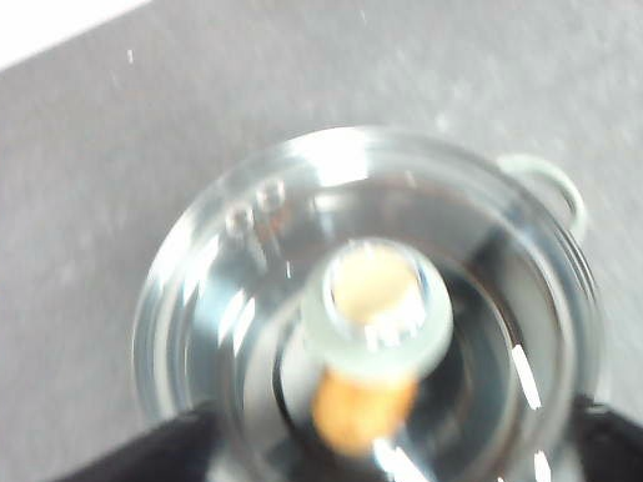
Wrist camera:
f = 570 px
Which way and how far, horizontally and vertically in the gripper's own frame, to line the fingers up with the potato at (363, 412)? Left 2 cm, down 9 cm.
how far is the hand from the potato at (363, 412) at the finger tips 17 cm.
